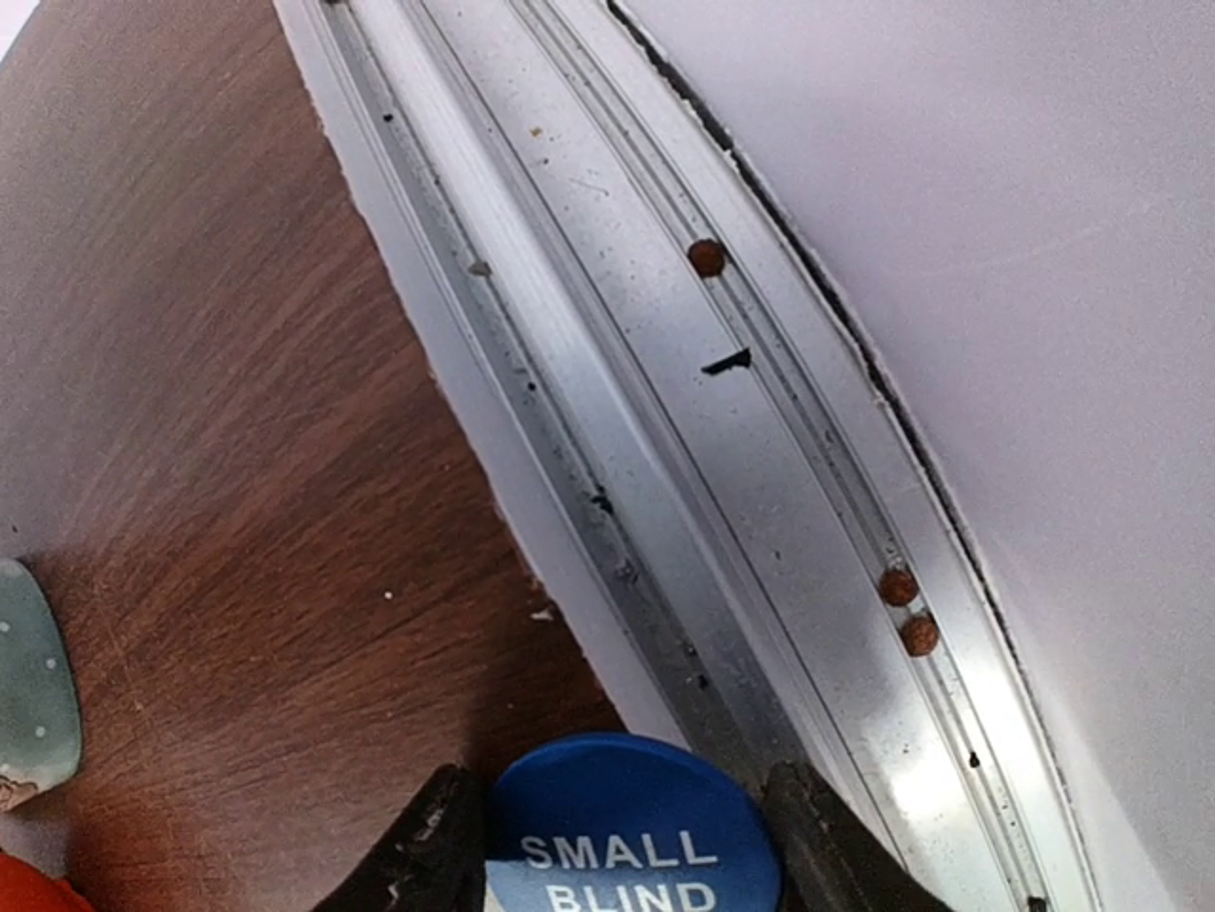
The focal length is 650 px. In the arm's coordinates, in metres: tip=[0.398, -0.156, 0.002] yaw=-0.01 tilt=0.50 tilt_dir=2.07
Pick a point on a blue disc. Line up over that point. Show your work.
Blue disc: at (604, 821)
Spot straight below the gripper: (626, 797)
Error right in the image ≈ 0.001 m
Error up in the image ≈ 0.005 m, ignoring height (the point only appears below the landing spot because of the viewpoint)
Image right, in the arm's axes = (cos(yaw), sin(yaw)) = (cos(-0.01), sin(-0.01)) = (1.000, -0.010)
Image up, in the arm's axes = (-sin(yaw), cos(yaw)) = (0.010, 1.000)
Move = error right · image right + error up · image up = 0.001 · (1.000, -0.010) + 0.005 · (0.010, 1.000) = (0.001, 0.005) m
New position = tip + move = (0.398, -0.156) + (0.001, 0.005) = (0.399, -0.151) m
Length of the move = √(0.001² + 0.005²) = 0.005 m
Already lined up (within 0.02 m)? 0.005 < 0.02, so yes
